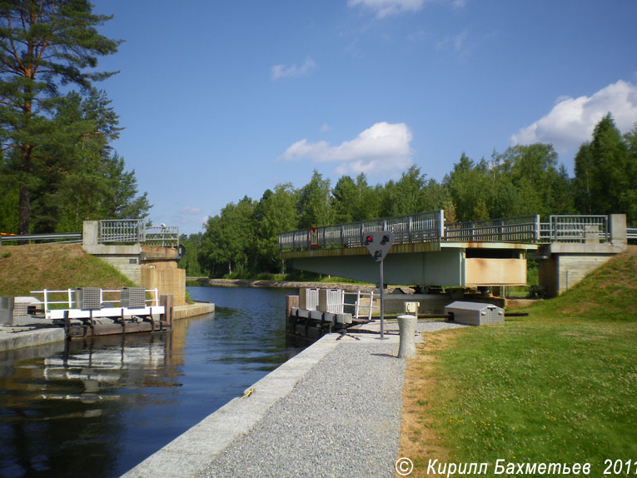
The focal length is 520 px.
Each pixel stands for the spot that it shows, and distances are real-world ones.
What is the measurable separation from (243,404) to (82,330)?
1762 cm

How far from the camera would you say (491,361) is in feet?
38.0

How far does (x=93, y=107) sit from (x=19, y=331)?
155 feet

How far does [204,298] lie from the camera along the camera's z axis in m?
60.6

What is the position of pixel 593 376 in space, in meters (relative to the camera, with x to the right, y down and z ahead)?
(5.18, 2.60, 9.79)

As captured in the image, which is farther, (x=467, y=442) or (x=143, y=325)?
(x=143, y=325)

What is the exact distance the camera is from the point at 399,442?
6.80 m

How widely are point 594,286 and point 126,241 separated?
2595 cm

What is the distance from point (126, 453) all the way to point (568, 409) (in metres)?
7.17

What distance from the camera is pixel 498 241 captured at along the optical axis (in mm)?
24727

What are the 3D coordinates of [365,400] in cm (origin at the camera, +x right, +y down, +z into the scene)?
(80, 275, 880)

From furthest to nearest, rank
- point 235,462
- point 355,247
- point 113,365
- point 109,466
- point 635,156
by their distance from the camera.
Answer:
1. point 635,156
2. point 355,247
3. point 113,365
4. point 109,466
5. point 235,462

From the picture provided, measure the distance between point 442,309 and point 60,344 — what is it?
17684 mm

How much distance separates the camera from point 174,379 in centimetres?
1529

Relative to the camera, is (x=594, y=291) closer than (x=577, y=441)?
No

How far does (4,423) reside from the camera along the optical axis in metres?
10.2

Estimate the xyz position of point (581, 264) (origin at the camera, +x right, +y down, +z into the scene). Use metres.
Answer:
(12.09, 1.17, 23.82)

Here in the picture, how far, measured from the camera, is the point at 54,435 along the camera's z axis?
950cm

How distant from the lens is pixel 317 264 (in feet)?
99.0

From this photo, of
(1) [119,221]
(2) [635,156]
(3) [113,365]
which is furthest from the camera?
(2) [635,156]

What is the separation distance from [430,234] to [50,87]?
32381 mm

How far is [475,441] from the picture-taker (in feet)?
22.5

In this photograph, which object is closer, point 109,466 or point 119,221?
point 109,466
